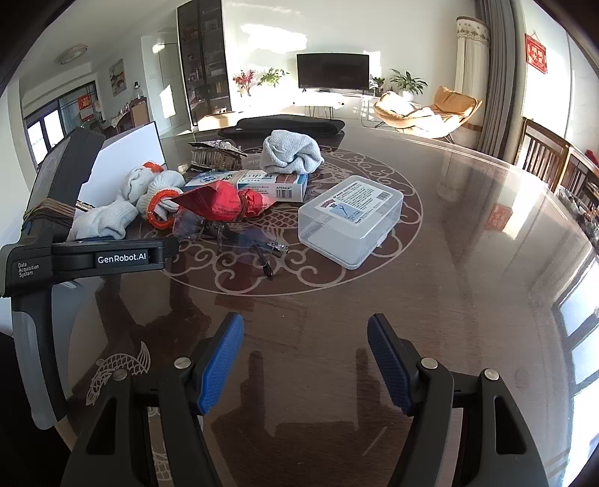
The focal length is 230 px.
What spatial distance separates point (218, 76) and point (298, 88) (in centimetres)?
120.7

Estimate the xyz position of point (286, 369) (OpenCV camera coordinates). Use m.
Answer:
(-0.010, 0.065, 0.124)

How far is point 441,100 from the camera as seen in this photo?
4.841 feet

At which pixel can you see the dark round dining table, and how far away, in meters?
(468, 232), 0.204 meters

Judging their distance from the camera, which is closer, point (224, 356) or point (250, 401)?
point (224, 356)

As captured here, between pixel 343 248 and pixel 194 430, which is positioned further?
pixel 343 248

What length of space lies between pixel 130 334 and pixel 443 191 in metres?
0.383

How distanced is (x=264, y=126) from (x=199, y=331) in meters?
0.455

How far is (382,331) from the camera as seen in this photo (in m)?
0.095

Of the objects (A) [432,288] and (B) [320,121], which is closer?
(A) [432,288]

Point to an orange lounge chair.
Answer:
(431, 109)

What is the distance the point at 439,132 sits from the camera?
139.4cm

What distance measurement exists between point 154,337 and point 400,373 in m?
0.159

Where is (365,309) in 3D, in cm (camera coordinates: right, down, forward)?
(4.1, 3.5, 15.1)

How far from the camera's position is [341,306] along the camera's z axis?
153mm

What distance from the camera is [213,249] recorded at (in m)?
0.199

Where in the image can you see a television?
(332, 71)

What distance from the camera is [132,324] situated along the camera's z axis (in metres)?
0.142

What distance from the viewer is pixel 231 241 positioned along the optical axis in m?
0.205

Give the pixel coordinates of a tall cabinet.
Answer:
(202, 64)

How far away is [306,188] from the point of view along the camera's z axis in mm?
267
